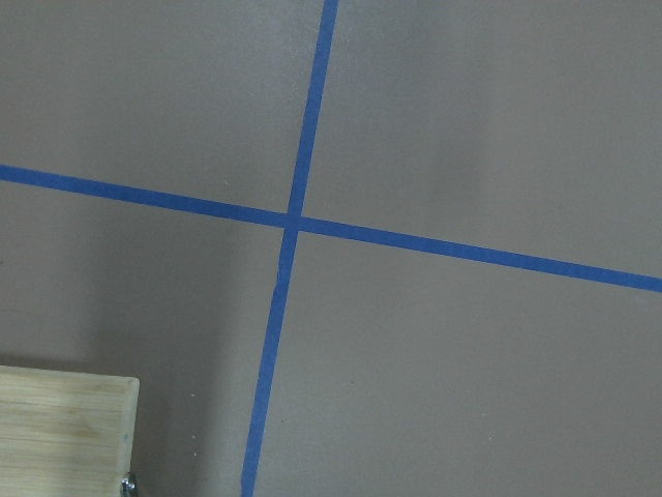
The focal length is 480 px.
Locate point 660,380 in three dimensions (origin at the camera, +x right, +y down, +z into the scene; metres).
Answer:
(0.249, 0.101, 0.359)

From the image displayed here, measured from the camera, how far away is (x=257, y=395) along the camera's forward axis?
0.332 meters

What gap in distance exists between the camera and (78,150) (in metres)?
0.323

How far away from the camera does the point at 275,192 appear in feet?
1.099

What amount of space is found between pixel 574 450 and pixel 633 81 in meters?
0.281

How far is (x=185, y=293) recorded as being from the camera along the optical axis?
12.93 inches

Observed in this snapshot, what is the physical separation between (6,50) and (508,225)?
1.210 feet

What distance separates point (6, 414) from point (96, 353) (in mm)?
62

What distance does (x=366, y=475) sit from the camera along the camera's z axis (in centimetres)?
33.8

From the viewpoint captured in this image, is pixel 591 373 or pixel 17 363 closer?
pixel 17 363

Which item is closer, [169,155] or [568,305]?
[169,155]

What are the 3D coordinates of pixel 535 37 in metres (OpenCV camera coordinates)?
(0.151, -0.155, 0.353)

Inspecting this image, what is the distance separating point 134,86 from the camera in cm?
32.7

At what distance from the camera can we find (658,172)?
361 mm

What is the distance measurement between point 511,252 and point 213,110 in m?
0.236

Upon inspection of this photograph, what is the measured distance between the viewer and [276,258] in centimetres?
33.4

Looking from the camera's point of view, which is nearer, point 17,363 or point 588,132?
point 17,363

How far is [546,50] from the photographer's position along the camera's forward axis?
354 mm

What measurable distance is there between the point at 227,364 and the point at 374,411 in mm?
109

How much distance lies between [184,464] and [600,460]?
0.303 m

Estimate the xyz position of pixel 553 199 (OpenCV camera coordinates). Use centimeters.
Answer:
(16.5, -3.5, 35.3)
